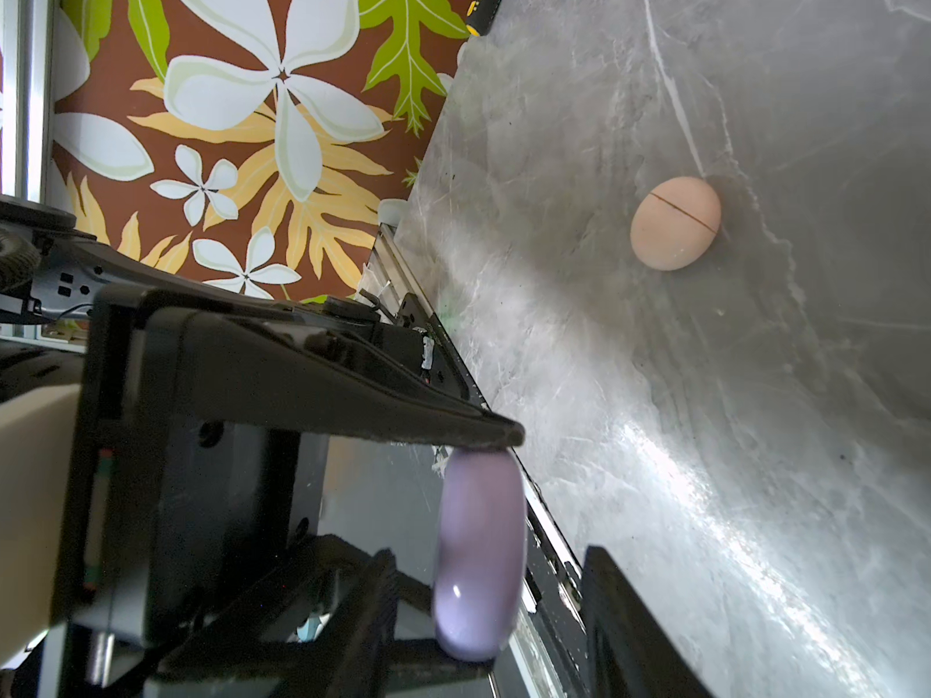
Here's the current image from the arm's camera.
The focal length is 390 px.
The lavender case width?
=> 0.8 inches.
